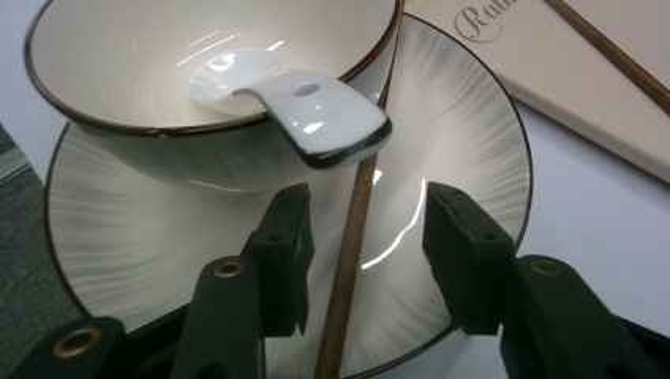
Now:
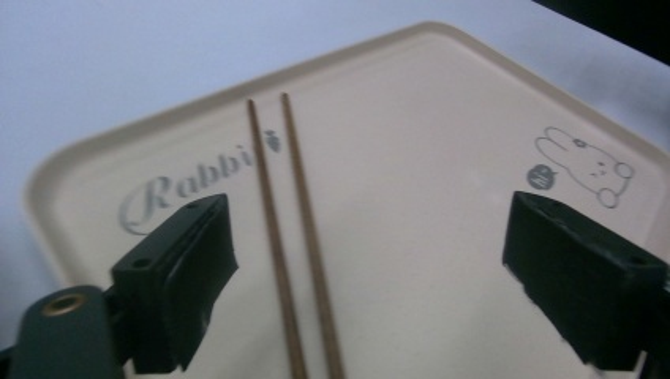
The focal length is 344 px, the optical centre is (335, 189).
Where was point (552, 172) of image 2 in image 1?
out of view
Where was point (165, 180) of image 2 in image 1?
[472, 10]
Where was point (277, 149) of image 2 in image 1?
out of view
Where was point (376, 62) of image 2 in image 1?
out of view
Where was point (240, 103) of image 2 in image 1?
out of view
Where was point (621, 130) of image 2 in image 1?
out of view
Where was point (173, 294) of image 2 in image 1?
on the gripper
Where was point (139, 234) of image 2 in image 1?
[481, 43]
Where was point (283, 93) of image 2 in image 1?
out of view
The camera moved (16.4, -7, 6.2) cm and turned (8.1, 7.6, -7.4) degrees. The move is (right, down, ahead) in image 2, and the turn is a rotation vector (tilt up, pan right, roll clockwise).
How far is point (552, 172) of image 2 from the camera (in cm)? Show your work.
In image 1: out of view, so can't triangulate
Estimated depth: about 25.1 cm
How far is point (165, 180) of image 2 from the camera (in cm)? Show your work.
In image 1: (472, 10)
Lens distortion: small
Without the rotation = (472, 10) rotated by (-8.1, -7.6, 7.4) degrees = (432, 88)
Disparity in x = 432 - 165 = 267 px
Pixels from centre = 432 - 335 = 97 px
Depth = (focal length * move right - pixels from centre * move ahead) / disparity = (344 * 16.4 - 97 * 6.2) / 267 = (5641.6 - 601.4) / 267 = 5040.2 / 267 = 18.9 cm
